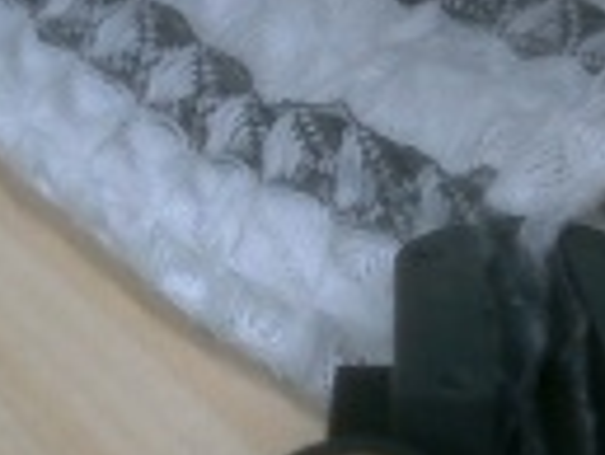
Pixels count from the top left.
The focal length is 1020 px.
From the camera's viewpoint, the closer of the spot at pixel [400, 307] and the spot at pixel [447, 11] is the spot at pixel [400, 307].
The distance from the camera to the spot at pixel [35, 63] is 139 mm.
Relative to the camera, the spot at pixel [583, 396] sits at a depth of 80 mm.
